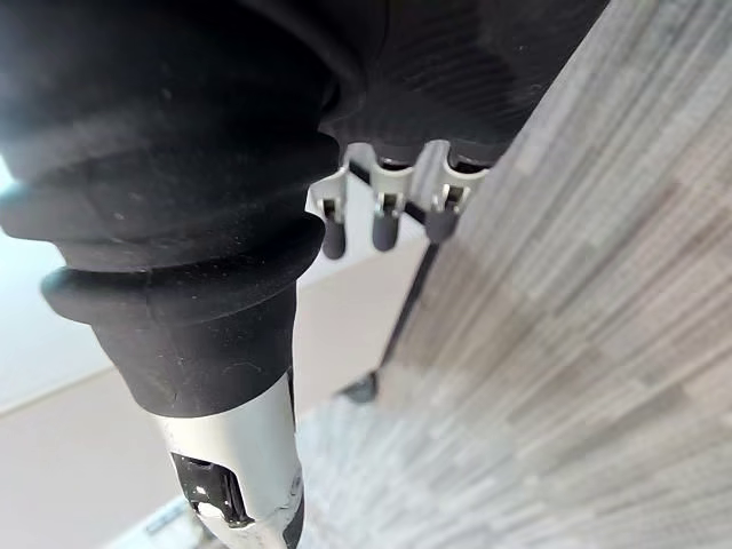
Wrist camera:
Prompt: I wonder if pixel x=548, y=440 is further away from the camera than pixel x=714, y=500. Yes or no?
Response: yes

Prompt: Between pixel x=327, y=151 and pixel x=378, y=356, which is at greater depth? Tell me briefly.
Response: Probably pixel x=378, y=356.

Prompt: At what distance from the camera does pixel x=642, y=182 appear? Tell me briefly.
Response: About 47.3 cm.

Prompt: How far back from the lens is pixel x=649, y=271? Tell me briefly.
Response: The camera is 50.8 cm from pixel x=649, y=271.

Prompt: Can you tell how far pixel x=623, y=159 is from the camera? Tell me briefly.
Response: The camera is 47.9 cm from pixel x=623, y=159.

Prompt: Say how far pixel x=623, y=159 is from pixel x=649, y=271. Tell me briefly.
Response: About 17.0 cm apart.

